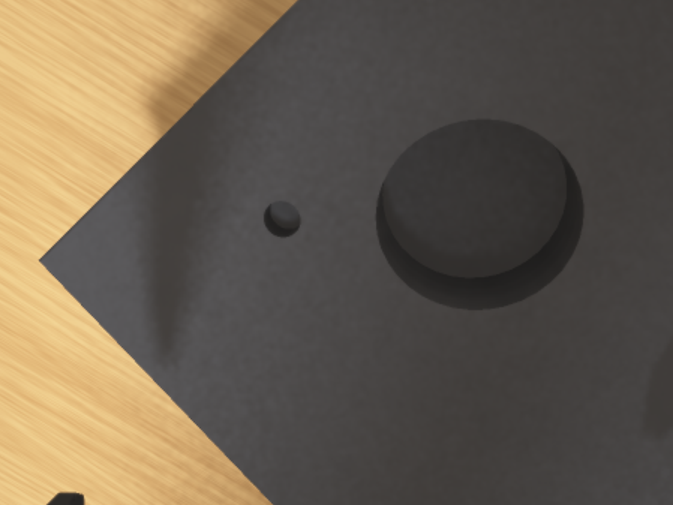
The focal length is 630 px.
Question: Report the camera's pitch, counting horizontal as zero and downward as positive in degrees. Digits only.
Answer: 68

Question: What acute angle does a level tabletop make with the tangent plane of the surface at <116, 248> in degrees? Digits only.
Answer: 0

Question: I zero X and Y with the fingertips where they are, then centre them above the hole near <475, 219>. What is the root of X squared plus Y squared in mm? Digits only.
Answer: 35

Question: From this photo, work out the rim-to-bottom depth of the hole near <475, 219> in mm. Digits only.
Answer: 13

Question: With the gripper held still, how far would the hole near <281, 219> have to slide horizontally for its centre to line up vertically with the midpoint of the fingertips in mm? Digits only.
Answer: 37

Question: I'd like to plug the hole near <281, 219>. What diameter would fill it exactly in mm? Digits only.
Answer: 6

